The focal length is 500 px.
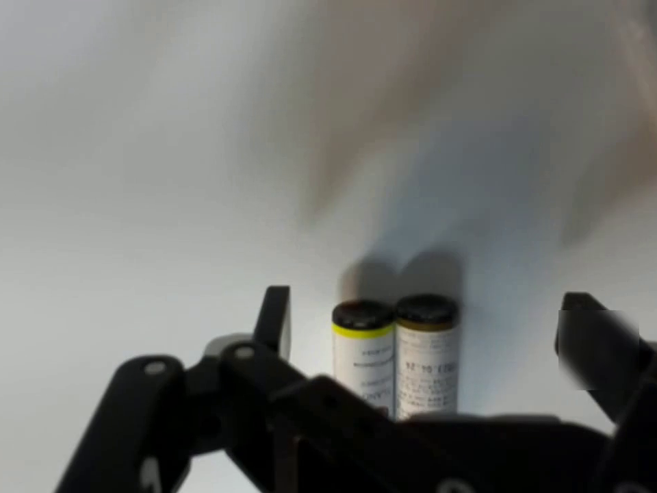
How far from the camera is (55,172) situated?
0.207m

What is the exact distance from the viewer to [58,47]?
7.66 inches

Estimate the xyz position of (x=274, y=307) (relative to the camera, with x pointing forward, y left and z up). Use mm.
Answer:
(139, 15, -17)

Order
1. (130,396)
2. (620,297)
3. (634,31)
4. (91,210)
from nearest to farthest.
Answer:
(130,396) < (634,31) < (620,297) < (91,210)

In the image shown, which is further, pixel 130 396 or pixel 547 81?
pixel 547 81

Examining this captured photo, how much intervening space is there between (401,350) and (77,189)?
14.7 centimetres

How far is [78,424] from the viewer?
0.234 m

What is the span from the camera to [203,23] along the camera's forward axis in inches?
7.28

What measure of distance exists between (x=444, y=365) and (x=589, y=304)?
6.6 cm

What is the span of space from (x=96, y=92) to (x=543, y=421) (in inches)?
7.49

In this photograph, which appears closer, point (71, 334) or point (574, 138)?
point (574, 138)

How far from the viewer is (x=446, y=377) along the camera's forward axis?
0.197 m

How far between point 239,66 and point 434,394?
146 mm

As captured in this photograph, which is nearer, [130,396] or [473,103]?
[130,396]

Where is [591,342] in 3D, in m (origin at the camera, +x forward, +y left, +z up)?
(0.140, -0.074, -0.027)

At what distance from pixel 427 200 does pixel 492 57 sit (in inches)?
2.13

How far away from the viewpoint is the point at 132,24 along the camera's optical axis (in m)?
0.189

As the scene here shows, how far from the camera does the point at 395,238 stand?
0.634 feet

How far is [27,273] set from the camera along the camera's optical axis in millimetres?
219

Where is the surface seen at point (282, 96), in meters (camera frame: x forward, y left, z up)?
(0.187, 0.017, 0.056)

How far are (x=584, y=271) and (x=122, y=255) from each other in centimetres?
18.3

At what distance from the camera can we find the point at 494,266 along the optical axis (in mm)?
190

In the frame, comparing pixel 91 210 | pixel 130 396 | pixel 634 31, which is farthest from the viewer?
pixel 91 210
